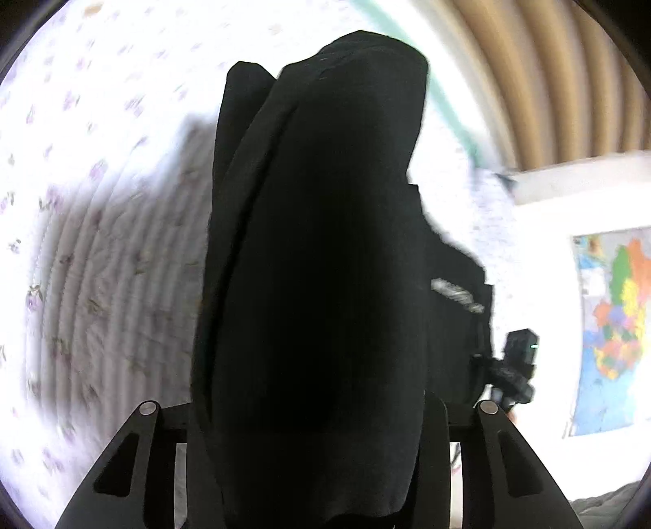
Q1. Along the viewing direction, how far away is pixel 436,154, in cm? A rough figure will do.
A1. About 51 centimeters

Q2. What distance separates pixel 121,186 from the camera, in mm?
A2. About 105 millimeters

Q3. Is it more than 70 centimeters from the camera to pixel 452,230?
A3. No

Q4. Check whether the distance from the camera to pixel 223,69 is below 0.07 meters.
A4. No

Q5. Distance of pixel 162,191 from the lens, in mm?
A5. About 124 millimeters

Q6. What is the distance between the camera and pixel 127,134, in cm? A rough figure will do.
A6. About 10 centimeters

